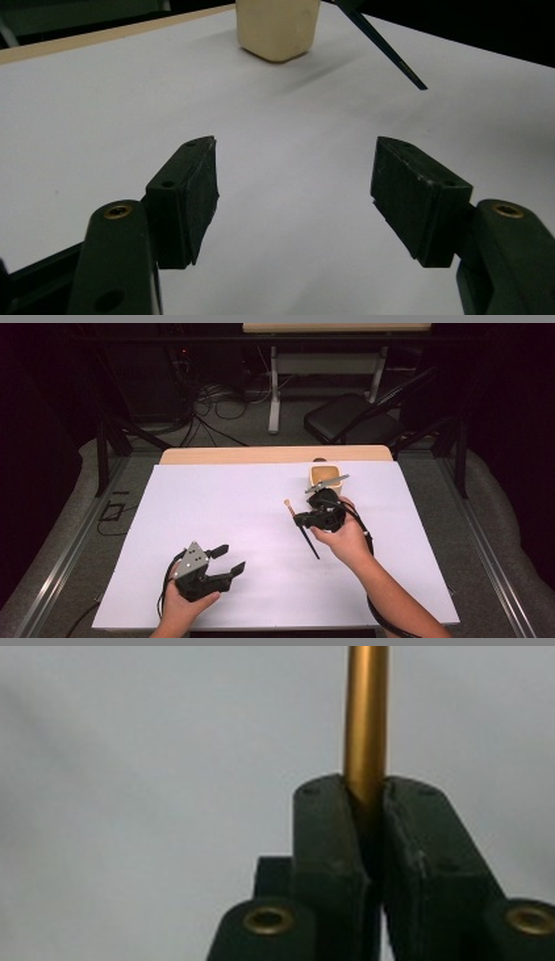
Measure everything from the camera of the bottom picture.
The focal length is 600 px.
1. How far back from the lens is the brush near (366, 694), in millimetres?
It's roughly 94 millimetres from the lens.
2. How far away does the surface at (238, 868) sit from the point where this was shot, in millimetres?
Somewhere near 224 millimetres.
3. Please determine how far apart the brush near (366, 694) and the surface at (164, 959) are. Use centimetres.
Somewhere around 15 centimetres.
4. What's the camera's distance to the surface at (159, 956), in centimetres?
Estimated at 22 centimetres.
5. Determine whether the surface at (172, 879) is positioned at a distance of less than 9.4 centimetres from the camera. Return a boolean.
False
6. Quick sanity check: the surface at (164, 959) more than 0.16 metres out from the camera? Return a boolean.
True
